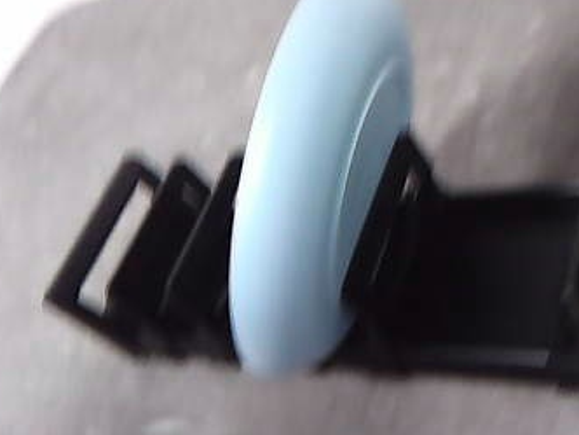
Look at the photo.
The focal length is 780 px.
From where the camera is, is pixel <417, 360> the more distant one compared to pixel <30, 212>? Answer yes or no.
no
What depth does the camera see pixel <72, 400> at? Tell me briefly.
About 22.1 in.
Can you tell if the plate rack at pixel <490, 290> is closer to the camera than pixel <65, 214>? Answer yes or no.
yes
Which has more distance from the camera: pixel <61, 222> or pixel <431, 219>? Tell me briefly.
Pixel <61, 222> is the farther one.
